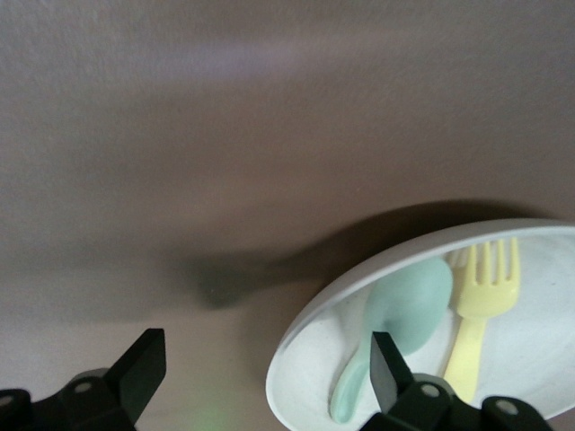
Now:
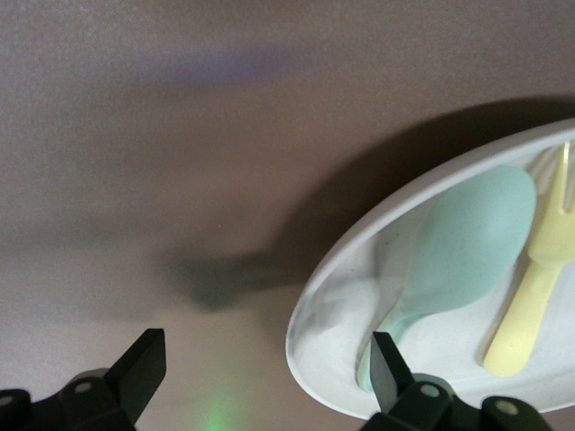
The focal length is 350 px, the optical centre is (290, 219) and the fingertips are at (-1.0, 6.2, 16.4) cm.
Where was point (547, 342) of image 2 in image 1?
[489, 378]
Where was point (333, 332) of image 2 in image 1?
[307, 372]
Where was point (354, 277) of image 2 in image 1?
[323, 329]
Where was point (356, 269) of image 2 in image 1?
[324, 323]
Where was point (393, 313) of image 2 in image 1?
[356, 357]
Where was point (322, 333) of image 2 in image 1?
[298, 373]
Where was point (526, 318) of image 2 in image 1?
[467, 359]
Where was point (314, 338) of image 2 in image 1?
[291, 378]
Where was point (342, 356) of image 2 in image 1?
[316, 392]
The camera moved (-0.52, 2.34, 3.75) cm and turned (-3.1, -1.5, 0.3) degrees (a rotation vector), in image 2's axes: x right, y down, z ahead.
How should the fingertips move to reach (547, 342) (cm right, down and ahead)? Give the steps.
Same point in image 1: (489, 378)
Lens distortion: small
With the camera's turn undone = (489, 378) rotated by (3.1, 1.5, -0.3) degrees = (497, 357)
Parallax in x = 497 - 547 = -50 px
Pixels from centre = 497 - 290 = 207 px
Depth = (focal length · move right - pixels from centre · move ahead) / parallax = (350 · (-0.52) - 207 · 3.75) / (-50) = (-182 - 776.25) / (-50) = -958.25 / (-50) = 19.2 cm
Right of the camera ≈ 14.3 cm
Down from the camera ≈ 6.9 cm
From the fingertips = (right, down, depth) - fingertips = (14.3, 6.9, 19.2) - (-1.0, 6.2, 16.4) = (15.3, 0.7, 2.8) cm
Would closing now pinch that exact spot? no
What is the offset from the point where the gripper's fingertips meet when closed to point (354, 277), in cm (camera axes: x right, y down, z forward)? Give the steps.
Same point in image 1: (323, 329)
Lens distortion: small
With the camera's turn undone = (323, 329) rotated by (3.1, 1.5, -0.3) degrees = (332, 309)
Parallax in y = 309 - 277 = 32 px
Pixels from centre = 309 - 219 = 90 px
Depth = (focal length · move down - pixels from centre · move ahead) / parallax = (350 · 2.34 - 90 · 3.75) / 32 = (819 - 337.5) / 32 = 481.5 / 32 = 15.0 cm
Right of the camera = (x - centre x) · depth / focal length = (354 - 290) · 15.0 / 350 = 2.7 cm
Down from the camera = (y - centre y) · depth / focal length = (277 - 219) · 15.0 / 350 = 2.5 cm
From the fingertips = (right, down, depth) - fingertips = (2.7, 2.5, 15.0) - (-1.0, 6.2, 16.4) = (3.7, -3.7, -1.4) cm
Would closing now pinch that exact spot? no
